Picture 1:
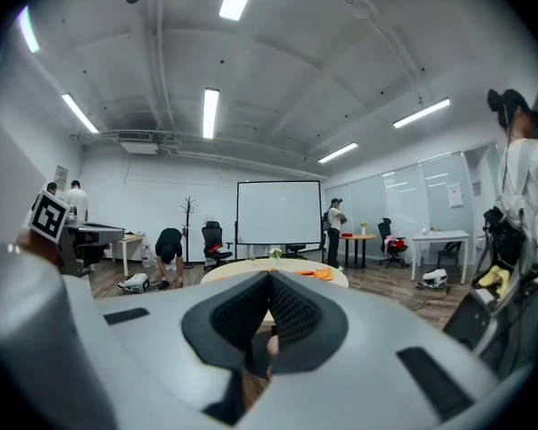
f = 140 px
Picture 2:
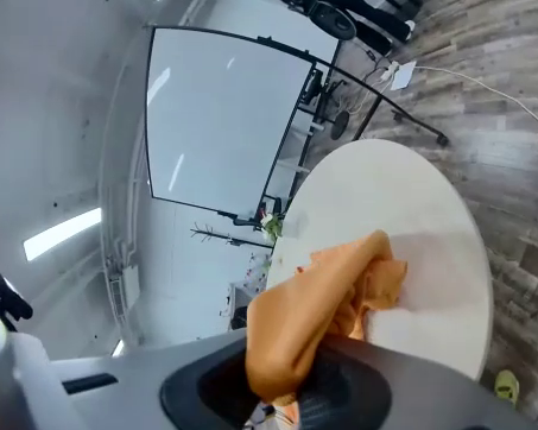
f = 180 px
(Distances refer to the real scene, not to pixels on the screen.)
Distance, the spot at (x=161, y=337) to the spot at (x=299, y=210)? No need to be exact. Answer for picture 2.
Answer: Around 5.6 metres.
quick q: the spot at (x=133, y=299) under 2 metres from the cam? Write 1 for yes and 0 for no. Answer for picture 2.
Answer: 0
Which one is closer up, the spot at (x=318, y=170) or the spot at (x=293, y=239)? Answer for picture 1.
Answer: Should be the spot at (x=293, y=239).
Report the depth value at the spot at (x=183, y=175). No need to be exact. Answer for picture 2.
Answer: Somewhere near 1.3 metres.
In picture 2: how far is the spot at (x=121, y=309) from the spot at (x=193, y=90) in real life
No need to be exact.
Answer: approx 4.0 metres
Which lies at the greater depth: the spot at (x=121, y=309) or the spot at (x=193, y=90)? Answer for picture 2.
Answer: The spot at (x=121, y=309) is the more distant one.
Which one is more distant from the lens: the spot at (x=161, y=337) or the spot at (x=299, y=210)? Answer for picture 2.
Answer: My answer is the spot at (x=161, y=337).
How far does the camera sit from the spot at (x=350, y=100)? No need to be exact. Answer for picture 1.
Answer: Close to 2.2 metres.
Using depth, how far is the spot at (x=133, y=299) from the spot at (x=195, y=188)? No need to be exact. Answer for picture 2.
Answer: Roughly 3.6 metres in a straight line.
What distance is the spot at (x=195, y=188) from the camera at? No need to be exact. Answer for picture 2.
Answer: It's roughly 1.3 metres from the lens.
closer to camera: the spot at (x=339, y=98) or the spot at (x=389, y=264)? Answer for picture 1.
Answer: The spot at (x=339, y=98), by the look of it.
